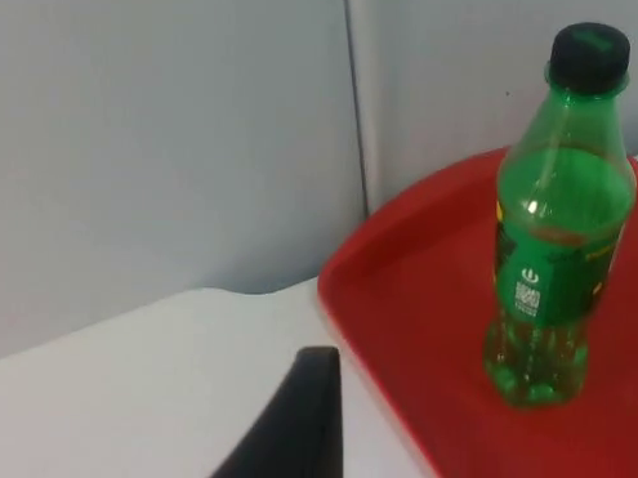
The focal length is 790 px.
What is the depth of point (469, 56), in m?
0.500
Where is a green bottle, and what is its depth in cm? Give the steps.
Position in the image: (566, 191)
Edges: (496, 209), (625, 219)
Size in the image = sqrt((625 - 496)**2 + (219 - 209)**2) = 129 px
True size ~ 5.5 cm
Distance from the camera = focal length * true size / size in the image = 790 * 5.5 / 129 = 33.7 cm
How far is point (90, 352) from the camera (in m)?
0.507
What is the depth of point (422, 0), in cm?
45.5
